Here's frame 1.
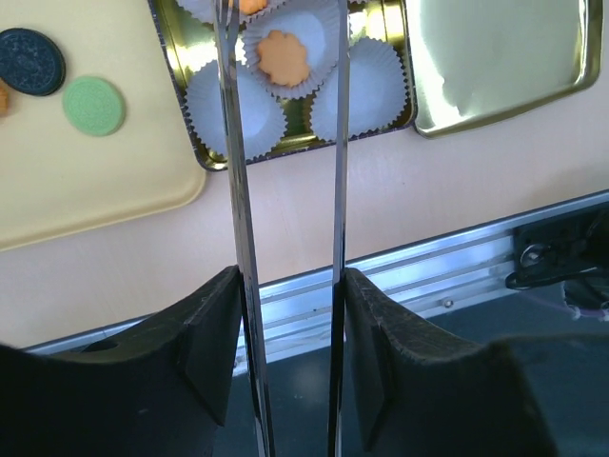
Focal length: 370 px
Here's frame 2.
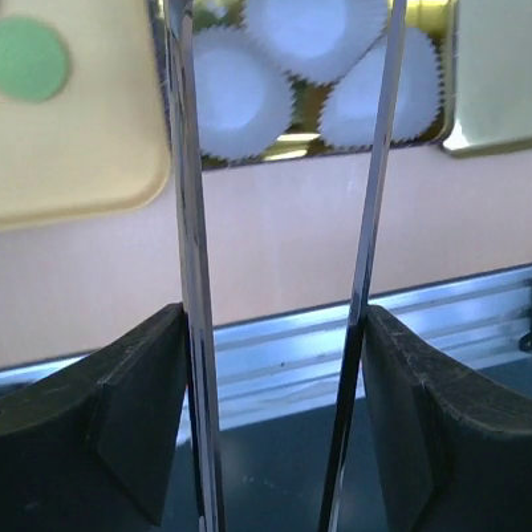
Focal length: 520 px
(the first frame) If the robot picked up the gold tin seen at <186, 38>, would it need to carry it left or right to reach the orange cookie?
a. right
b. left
a

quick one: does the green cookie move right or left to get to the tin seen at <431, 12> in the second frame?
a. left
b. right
b

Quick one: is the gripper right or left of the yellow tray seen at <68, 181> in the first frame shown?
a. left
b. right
b

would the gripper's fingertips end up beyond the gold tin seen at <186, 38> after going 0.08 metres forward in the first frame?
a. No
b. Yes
a

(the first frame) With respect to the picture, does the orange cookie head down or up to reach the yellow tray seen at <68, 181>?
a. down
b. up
a

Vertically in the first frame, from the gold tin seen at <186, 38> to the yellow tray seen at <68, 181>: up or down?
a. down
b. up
a

